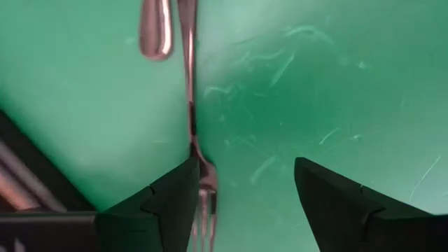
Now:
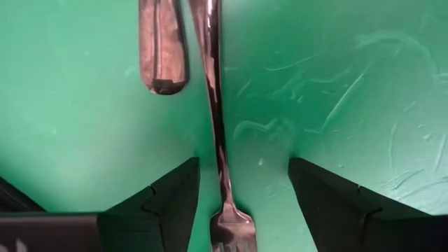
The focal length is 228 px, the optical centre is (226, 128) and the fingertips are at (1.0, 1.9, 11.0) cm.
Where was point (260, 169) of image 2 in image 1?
[222, 126]
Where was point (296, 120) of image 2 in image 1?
[247, 86]
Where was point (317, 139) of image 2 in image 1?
[262, 101]
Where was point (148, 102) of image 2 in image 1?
[142, 67]
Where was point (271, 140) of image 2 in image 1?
[229, 99]
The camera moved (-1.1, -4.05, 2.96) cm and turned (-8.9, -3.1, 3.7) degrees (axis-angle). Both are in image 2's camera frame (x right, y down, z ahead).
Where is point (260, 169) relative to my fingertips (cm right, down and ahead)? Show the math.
Match in image 1: (222, 126)
Lens distortion: small
Corrected for the turn = (222, 126) rotated by (8.9, 3.1, -3.7) degrees = (233, 90)
Disparity in y = 90 - 169 = -79 px
Pixels from centre = 90 - 128 = -38 px
Depth = (focal length * move down - pixels from centre * move ahead) / disparity = (228 * (-4.05) - (-38) * 2.96) / (-79) = (-923.4 - (-112.48)) / (-79) = -810.92 / (-79) = 10.3 cm
Right of the camera = (x - centre x) * depth / focal length = (260 - 226) * 10.3 / 228 = 1.5 cm
Down from the camera = (y - centre y) * depth / focal length = (169 - 128) * 10.3 / 228 = 1.9 cm
From the fingertips = (right, down, depth) - fingertips = (1.5, 1.9, 10.3) - (1.0, 1.9, 11.0) = (0.5, 0.0, -0.7) cm
Between the fingers? yes
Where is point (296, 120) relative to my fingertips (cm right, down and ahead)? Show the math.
Match in image 1: (247, 86)
Lens distortion: small
Corrected for the turn = (247, 86) rotated by (8.9, 3.1, -3.7) degrees = (257, 46)
Disparity in y = 46 - 120 = -74 px
Pixels from centre = 46 - 128 = -82 px
Depth = (focal length * move down - pixels from centre * move ahead) / disparity = (228 * (-4.05) - (-82) * 2.96) / (-74) = (-923.4 - (-242.72)) / (-74) = -680.68 / (-74) = 9.2 cm
Right of the camera = (x - centre x) * depth / focal length = (296 - 226) * 9.2 / 228 = 2.8 cm
Down from the camera = (y - centre y) * depth / focal length = (120 - 128) * 9.2 / 228 = -0.3 cm
From the fingertips = (right, down, depth) - fingertips = (2.8, -0.3, 9.2) - (1.0, 1.9, 11.0) = (1.8, -2.2, -1.8) cm
Between the fingers? no
